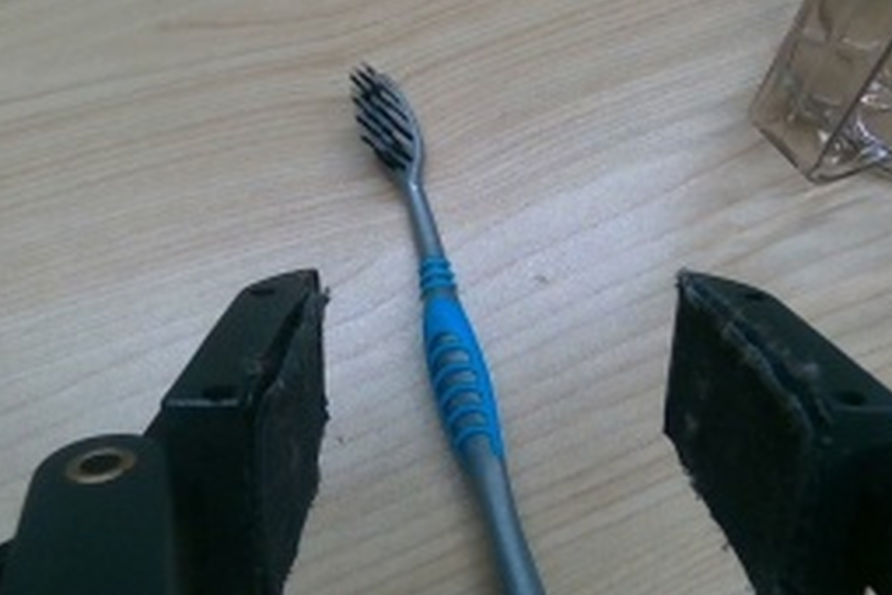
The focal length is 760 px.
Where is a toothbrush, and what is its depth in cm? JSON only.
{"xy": [383, 110], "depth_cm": 19.1}
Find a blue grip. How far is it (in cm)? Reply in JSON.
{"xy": [456, 355], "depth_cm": 16.8}
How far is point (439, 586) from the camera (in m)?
0.159
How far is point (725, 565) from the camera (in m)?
0.161
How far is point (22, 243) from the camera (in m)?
0.193
